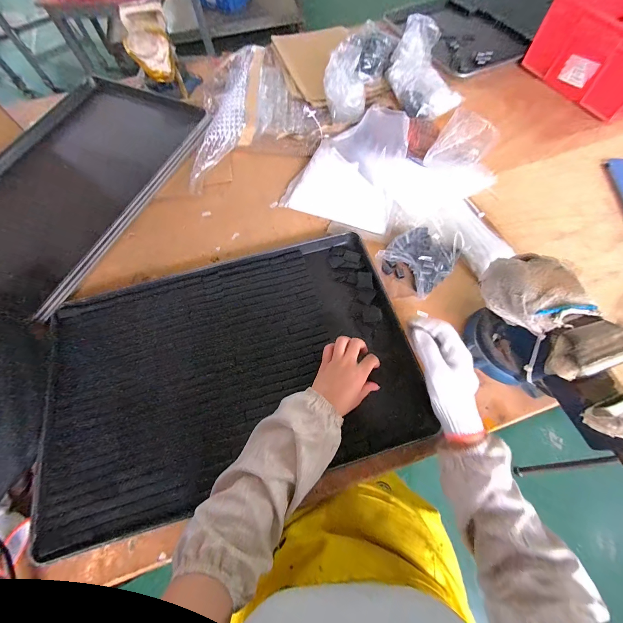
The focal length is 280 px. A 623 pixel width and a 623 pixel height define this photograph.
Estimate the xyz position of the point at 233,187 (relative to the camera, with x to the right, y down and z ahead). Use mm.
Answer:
(-182, -289, 662)

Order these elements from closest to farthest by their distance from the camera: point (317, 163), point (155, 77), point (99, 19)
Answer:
1. point (317, 163)
2. point (155, 77)
3. point (99, 19)

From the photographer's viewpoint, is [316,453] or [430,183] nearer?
[316,453]

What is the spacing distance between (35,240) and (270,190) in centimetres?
59.2

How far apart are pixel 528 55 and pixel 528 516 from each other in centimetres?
104.7

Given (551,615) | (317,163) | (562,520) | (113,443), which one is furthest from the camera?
(562,520)

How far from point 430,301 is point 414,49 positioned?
663mm

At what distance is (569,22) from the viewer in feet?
2.167

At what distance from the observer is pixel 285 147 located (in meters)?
0.696

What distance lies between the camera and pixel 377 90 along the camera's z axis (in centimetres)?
75.9

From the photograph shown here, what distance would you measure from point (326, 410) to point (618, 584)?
1327 mm

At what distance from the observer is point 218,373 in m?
0.475

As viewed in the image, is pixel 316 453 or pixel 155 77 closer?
pixel 316 453

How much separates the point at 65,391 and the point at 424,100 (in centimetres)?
91.2

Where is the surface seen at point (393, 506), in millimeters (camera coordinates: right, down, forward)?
(123, 293, 428)

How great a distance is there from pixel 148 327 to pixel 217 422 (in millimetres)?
215

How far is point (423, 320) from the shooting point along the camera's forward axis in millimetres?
390

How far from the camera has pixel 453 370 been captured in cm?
35.3

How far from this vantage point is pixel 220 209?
25.09 inches

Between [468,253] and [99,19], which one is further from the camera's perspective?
[99,19]

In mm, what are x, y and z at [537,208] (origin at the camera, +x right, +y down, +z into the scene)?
(468, -214, 589)

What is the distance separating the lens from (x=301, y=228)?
616 mm

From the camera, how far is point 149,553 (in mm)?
399
